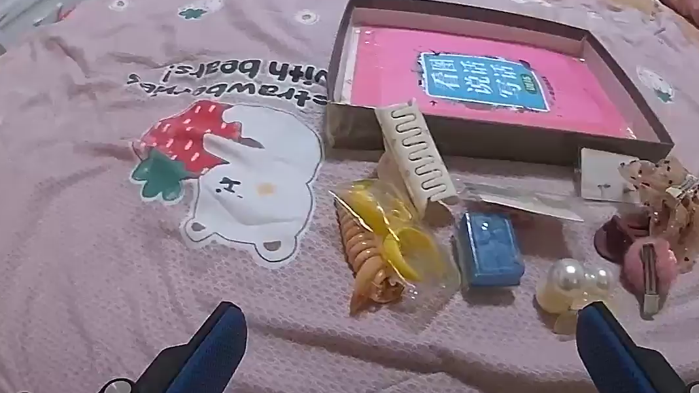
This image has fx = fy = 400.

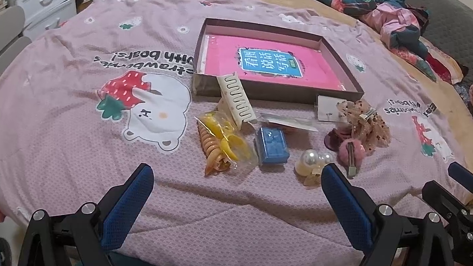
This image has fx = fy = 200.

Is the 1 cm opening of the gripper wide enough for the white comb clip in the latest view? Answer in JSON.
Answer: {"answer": false}
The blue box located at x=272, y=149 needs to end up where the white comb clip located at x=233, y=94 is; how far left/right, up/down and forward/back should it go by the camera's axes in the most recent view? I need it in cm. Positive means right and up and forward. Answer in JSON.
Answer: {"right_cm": -4.4, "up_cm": 6.4, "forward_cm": 3.5}
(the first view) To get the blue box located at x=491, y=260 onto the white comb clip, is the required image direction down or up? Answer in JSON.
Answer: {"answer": "up"}
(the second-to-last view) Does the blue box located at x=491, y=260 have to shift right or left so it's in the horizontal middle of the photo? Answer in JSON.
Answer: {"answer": "left"}
